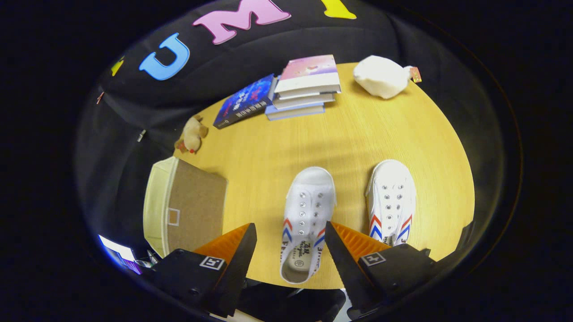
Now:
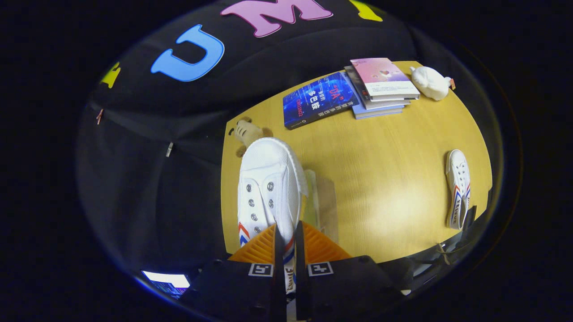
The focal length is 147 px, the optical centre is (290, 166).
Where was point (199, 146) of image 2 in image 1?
[166, 137]
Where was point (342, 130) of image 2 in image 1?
[253, 132]
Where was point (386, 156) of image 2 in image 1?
[280, 161]
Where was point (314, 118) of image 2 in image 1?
[234, 119]
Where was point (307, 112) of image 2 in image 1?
[229, 112]
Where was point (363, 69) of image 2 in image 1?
[292, 67]
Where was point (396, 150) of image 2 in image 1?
[294, 155]
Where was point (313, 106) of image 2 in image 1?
[234, 107]
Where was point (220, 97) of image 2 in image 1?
[185, 95]
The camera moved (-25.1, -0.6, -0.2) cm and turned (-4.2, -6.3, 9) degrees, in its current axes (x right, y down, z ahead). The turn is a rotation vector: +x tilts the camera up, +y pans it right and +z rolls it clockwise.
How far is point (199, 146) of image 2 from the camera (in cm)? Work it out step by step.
Match in image 1: (166, 137)
Lens distortion: too large to triangulate
Depth ≈ 91.2 cm
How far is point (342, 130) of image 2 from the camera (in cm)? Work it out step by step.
Match in image 1: (253, 132)
Lens distortion: too large to triangulate
Depth ≈ 42.9 cm
